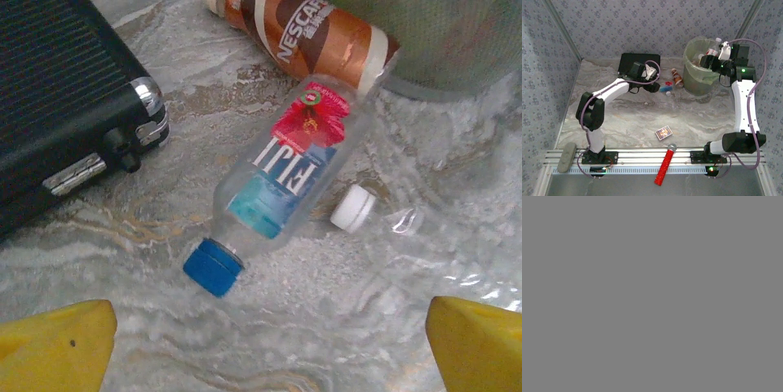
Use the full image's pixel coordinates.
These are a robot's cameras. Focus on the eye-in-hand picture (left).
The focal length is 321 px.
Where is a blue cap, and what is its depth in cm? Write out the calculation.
Location: (213, 265)
Edges: (193, 251), (233, 282)
Apparent size = √((233 − 193)² + (282 − 251)²) = 51 px
True size ≈ 2.9 cm
Distance = focal length × true size ÷ apparent size = 321 × 2.9 ÷ 51 = 18.3 cm
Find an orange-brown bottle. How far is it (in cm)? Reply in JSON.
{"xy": [318, 36], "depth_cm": 22.2}
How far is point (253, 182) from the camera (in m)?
0.186
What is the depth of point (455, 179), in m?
0.271
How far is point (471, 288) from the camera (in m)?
0.243
